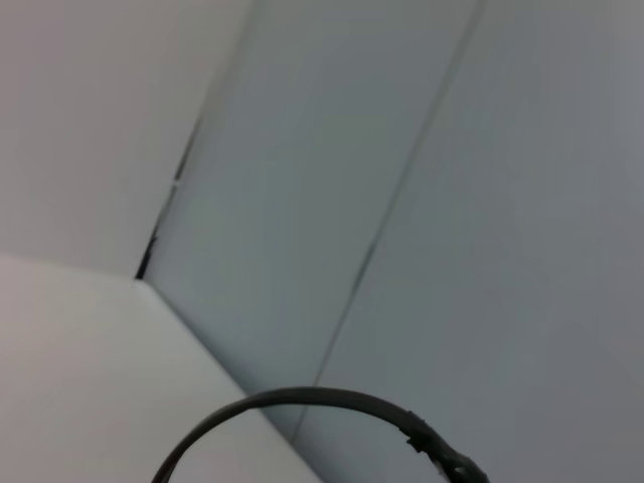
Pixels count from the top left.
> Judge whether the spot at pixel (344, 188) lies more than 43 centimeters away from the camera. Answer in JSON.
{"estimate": true}
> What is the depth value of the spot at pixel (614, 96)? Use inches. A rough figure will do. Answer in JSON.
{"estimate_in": 17}
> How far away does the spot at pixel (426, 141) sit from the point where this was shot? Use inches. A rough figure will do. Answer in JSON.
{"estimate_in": 22}
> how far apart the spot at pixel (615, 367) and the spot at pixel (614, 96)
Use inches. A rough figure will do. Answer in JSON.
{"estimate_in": 7}
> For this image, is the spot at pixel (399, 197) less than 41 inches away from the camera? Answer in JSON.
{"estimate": true}
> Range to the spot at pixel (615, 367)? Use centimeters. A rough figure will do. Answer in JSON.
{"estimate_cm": 39}
